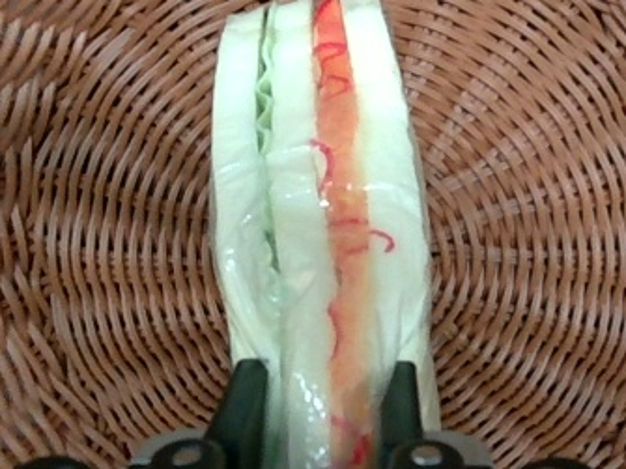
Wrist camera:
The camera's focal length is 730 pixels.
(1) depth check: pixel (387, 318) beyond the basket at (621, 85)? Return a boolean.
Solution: False
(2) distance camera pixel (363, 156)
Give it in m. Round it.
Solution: Around 0.17 metres
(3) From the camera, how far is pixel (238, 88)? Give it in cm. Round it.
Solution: Around 18 centimetres
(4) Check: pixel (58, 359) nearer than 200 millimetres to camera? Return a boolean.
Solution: False
